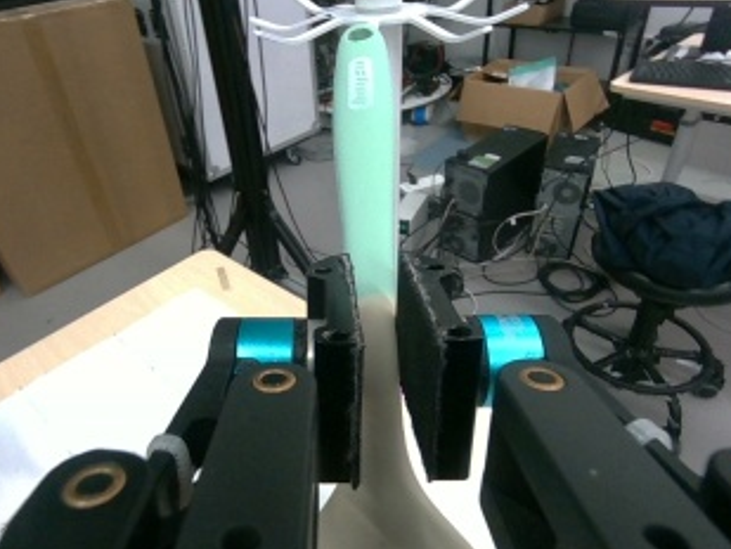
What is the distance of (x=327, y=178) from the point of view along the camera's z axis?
8.501 feet

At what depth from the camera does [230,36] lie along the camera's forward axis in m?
1.31

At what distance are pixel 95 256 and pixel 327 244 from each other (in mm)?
930

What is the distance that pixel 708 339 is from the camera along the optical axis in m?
1.58

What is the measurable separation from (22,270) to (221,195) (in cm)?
95.3

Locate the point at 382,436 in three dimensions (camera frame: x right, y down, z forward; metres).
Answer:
(0.003, 0.032, 0.103)

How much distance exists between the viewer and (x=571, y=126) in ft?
7.89

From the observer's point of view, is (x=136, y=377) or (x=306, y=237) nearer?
(x=136, y=377)

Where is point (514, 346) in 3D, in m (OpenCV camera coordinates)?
(0.023, 0.011, 0.083)

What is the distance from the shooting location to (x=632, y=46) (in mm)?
2519

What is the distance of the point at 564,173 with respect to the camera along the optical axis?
5.506 ft

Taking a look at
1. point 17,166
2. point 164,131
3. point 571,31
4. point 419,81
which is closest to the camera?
point 17,166

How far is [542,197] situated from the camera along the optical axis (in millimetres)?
1745

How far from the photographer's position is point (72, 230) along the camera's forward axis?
6.064ft

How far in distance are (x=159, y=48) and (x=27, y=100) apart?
1.789 ft

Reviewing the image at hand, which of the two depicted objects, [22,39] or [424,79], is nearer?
[22,39]

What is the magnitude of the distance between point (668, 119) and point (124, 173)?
2.45 m
